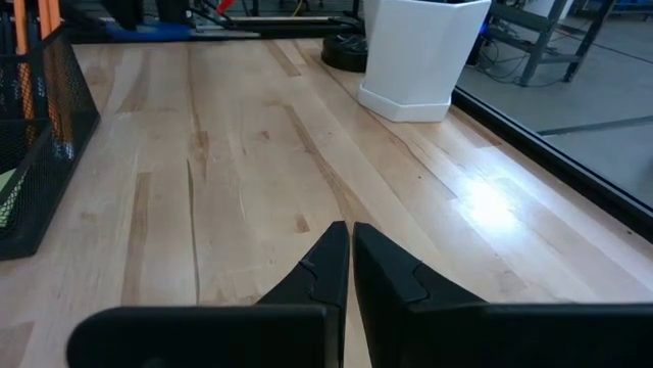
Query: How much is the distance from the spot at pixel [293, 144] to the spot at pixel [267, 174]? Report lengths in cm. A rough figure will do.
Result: 6 centimetres
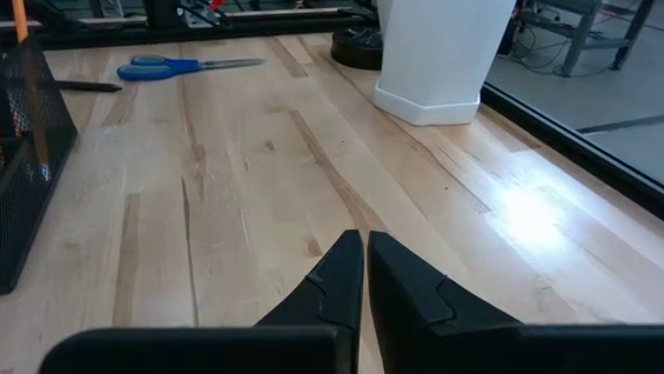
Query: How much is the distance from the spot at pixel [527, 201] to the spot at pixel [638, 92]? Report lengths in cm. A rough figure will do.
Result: 279 centimetres
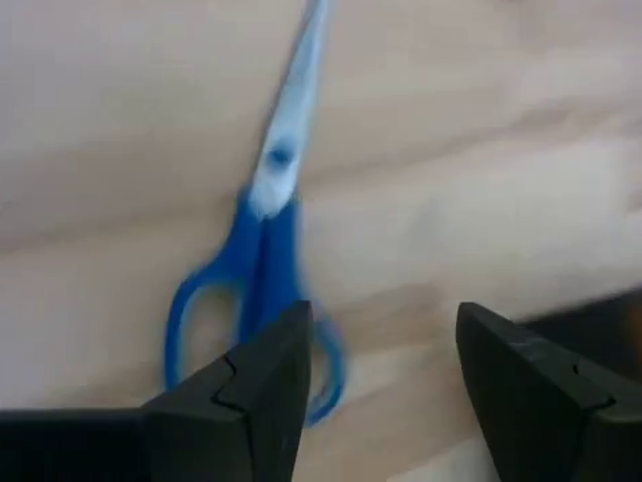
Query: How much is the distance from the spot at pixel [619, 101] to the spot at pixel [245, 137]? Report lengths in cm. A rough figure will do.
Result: 21 centimetres
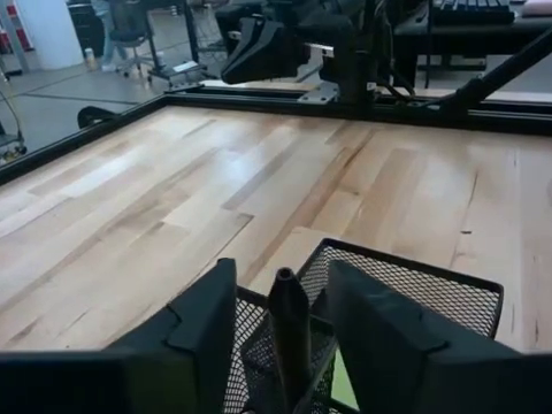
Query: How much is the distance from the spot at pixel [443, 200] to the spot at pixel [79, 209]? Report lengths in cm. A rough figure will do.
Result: 39 centimetres
